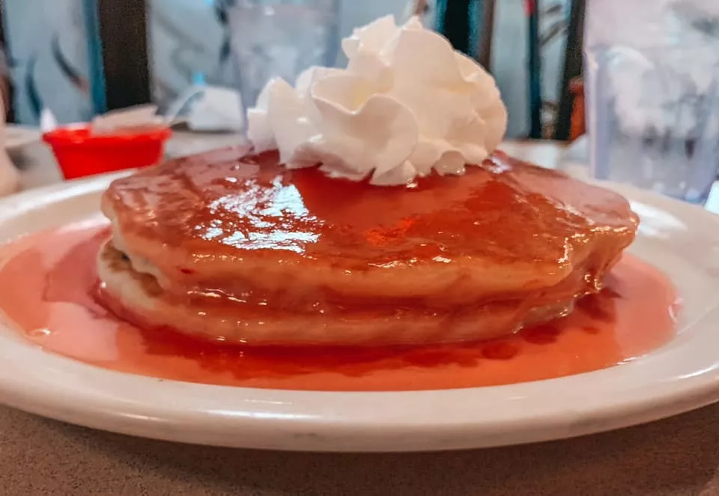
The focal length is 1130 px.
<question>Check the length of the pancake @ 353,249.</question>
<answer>Approx. 14.7 centimetres</answer>
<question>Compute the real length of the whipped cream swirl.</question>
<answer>Approx. 8.3 centimetres</answer>
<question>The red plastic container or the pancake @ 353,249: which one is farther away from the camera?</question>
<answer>The red plastic container</answer>
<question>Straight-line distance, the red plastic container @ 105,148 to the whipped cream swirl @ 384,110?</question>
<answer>Approx. 21.4 centimetres</answer>
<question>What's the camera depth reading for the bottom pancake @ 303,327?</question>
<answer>Approx. 30.8 centimetres</answer>
